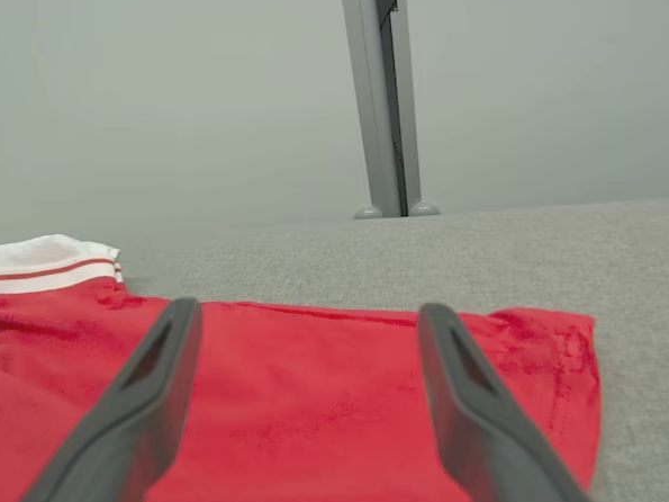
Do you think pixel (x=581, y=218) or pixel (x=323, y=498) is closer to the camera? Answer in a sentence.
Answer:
The closer one is pixel (x=323, y=498).
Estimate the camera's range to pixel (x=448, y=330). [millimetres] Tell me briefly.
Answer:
Roughly 98 mm.
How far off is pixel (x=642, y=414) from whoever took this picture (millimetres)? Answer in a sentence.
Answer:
It's 205 mm away.
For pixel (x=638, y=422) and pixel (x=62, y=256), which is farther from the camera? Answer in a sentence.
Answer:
Pixel (x=62, y=256) is the more distant one.
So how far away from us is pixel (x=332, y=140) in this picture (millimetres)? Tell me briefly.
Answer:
687 mm from the camera.
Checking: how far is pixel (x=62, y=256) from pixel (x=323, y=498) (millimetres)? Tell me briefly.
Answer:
Roughly 253 mm in a straight line.
